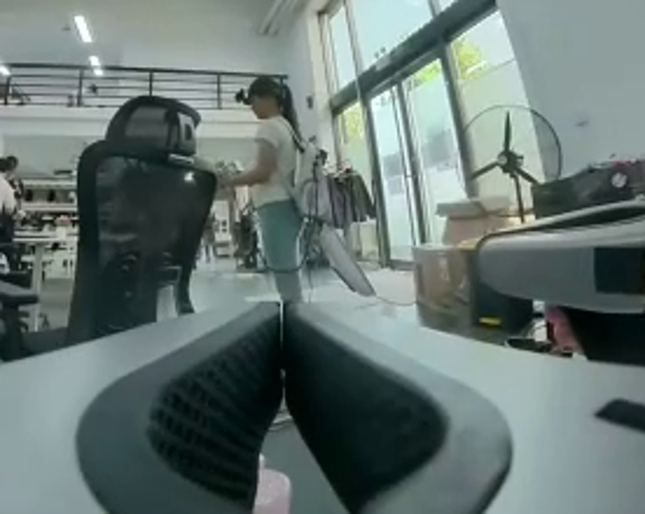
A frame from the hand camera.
camera-to-point (x=484, y=47) distance (cm)	320
camera-to-point (x=101, y=232) distance (cm)	78
camera-to-point (x=398, y=17) distance (cm)	423
